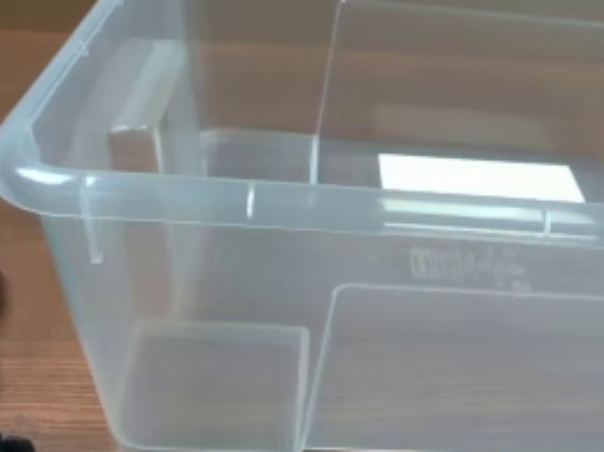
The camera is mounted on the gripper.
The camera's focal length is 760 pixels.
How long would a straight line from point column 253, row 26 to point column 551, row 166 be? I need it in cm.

20.5

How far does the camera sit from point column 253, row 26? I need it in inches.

17.3

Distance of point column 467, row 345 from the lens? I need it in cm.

24.4

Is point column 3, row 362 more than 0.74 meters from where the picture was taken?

no

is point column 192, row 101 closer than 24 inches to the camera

yes

